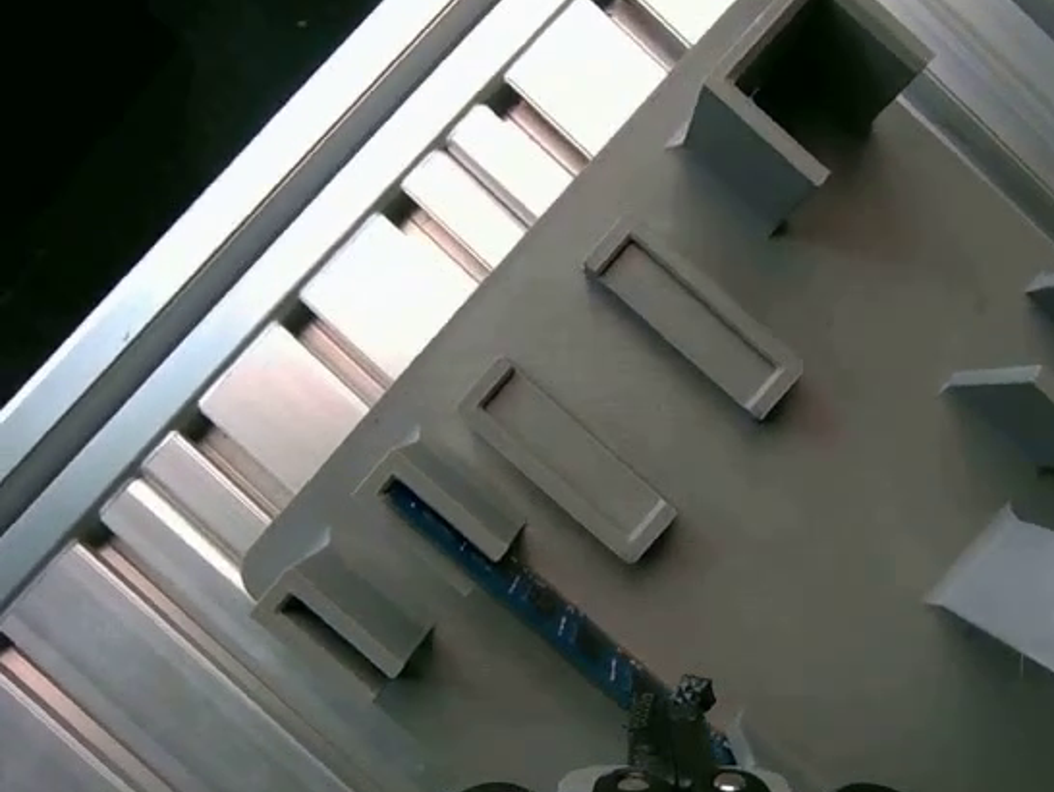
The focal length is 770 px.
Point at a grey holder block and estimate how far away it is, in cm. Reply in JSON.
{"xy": [508, 410], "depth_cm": 18.8}
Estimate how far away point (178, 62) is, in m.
1.000
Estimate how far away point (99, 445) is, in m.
0.201
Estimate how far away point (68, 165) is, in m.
1.001
